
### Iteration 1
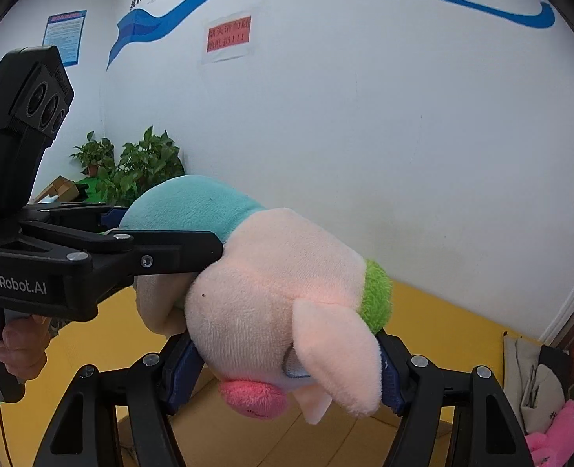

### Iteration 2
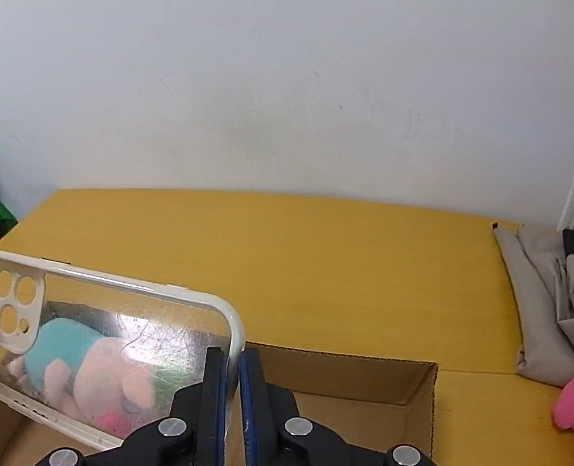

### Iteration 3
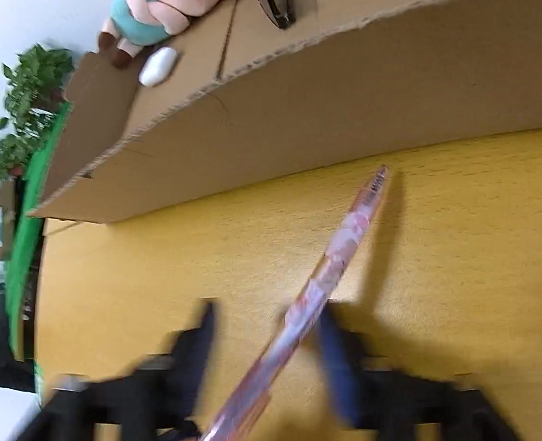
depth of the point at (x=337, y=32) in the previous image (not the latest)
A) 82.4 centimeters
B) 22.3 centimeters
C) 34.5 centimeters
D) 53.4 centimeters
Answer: D)
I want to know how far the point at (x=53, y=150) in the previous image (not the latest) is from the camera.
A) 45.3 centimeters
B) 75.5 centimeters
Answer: B)
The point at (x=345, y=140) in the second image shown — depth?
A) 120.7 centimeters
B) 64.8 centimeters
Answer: B)
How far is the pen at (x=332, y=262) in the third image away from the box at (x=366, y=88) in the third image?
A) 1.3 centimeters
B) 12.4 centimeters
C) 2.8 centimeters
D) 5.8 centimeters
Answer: D)
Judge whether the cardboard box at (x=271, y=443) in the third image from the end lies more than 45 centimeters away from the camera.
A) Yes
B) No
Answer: B)
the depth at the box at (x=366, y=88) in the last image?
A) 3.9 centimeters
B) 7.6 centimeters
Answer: B)
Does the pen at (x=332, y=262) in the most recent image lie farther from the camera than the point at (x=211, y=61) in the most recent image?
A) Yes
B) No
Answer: B)
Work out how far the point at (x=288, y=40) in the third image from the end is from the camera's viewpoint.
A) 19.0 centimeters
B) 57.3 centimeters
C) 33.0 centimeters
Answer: B)
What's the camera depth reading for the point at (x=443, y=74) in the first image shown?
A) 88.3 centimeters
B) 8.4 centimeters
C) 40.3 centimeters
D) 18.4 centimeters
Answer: C)
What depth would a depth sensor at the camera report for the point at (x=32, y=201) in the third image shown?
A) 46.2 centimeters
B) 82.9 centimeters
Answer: B)
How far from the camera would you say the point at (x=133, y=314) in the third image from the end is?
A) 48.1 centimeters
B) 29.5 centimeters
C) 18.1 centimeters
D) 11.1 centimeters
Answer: A)
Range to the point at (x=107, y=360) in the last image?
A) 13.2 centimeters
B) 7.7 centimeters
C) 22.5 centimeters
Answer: C)
